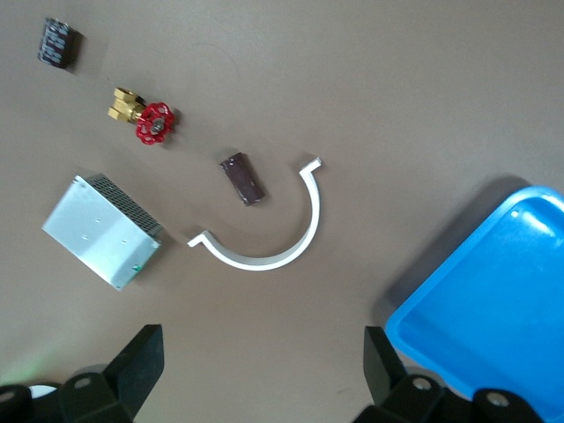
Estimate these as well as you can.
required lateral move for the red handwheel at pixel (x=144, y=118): left
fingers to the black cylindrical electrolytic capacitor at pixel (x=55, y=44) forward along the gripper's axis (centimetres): 24.1
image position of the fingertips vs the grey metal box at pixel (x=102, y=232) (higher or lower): lower
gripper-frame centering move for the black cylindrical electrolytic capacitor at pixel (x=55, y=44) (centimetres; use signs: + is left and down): [+24.9, -23.5]
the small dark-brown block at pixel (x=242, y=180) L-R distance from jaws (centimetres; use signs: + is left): +4.0
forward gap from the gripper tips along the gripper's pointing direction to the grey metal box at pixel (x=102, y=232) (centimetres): 27.1
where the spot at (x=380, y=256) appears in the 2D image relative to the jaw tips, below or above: above
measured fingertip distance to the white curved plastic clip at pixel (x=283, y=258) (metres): 0.272
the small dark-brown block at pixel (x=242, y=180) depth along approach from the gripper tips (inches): 9.9
